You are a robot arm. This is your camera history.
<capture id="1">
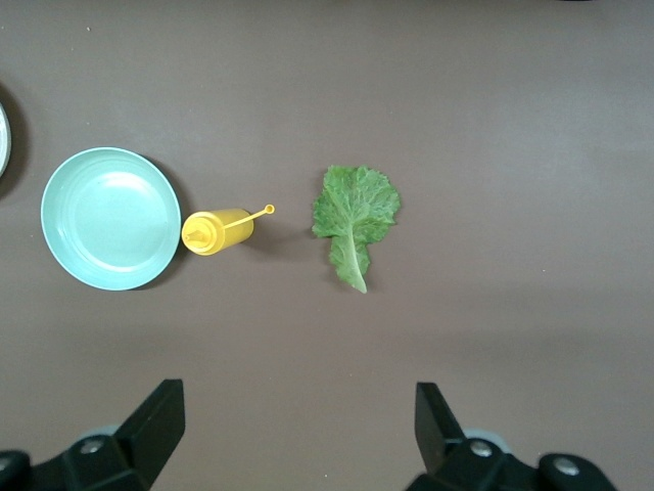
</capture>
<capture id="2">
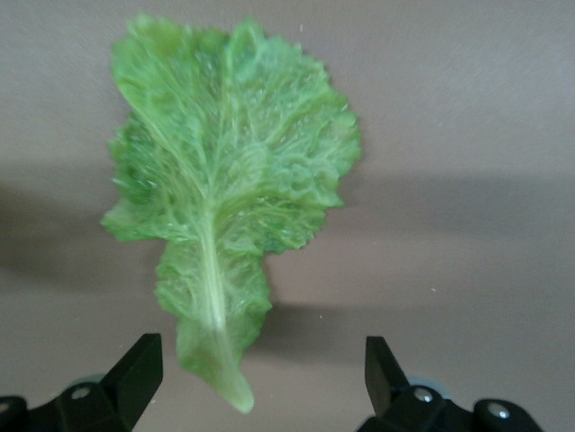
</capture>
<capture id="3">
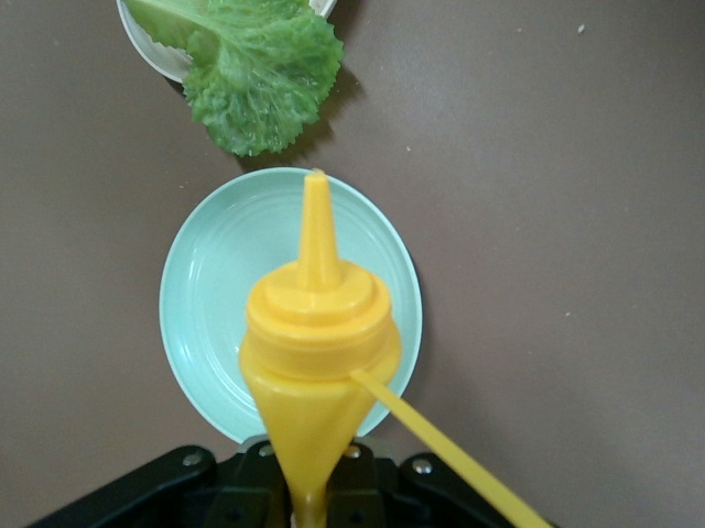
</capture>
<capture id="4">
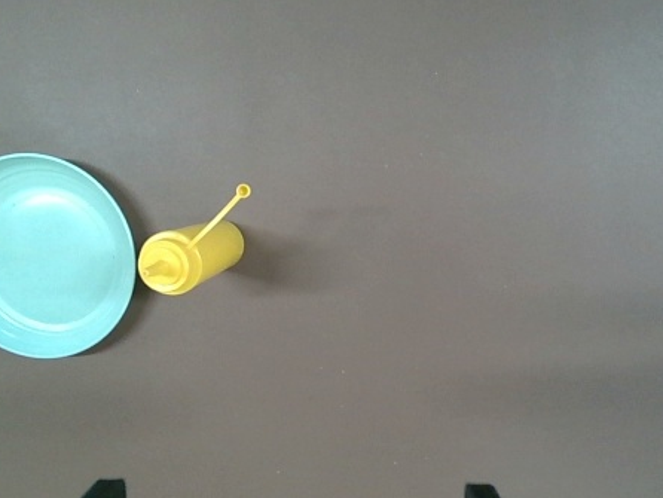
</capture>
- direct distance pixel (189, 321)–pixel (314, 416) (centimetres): 16
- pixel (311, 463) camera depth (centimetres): 58
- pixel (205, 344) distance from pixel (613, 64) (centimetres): 46
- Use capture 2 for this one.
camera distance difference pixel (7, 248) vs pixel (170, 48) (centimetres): 4
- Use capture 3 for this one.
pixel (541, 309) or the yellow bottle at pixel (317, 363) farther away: pixel (541, 309)
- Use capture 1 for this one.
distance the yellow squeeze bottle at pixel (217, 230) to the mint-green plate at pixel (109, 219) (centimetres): 25
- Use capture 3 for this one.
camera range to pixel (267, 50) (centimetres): 28
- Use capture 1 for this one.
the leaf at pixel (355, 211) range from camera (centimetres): 53
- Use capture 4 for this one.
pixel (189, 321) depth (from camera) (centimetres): 57
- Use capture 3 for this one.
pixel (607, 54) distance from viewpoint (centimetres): 26
